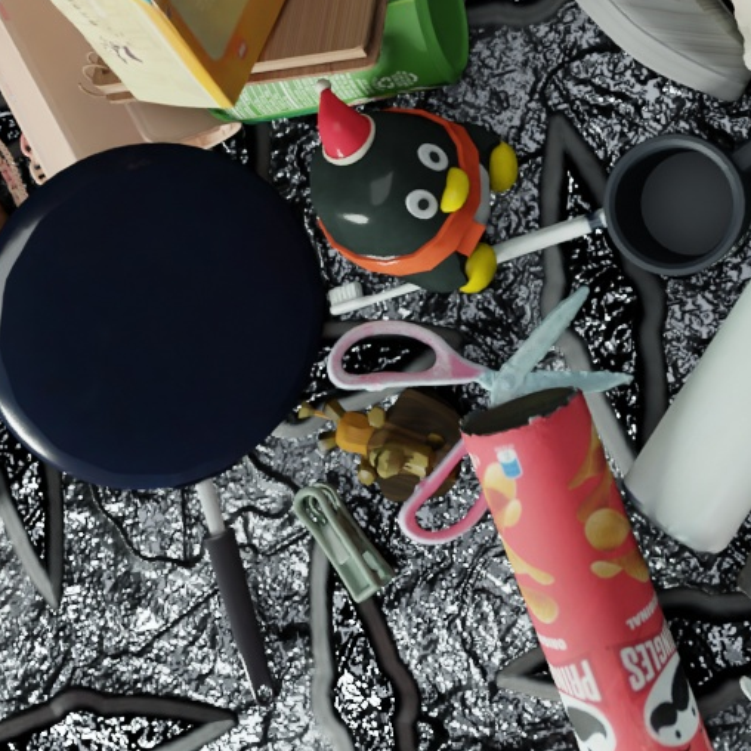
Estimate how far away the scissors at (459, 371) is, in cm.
75.0
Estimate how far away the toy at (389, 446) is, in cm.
77.6
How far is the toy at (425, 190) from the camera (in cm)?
73.8
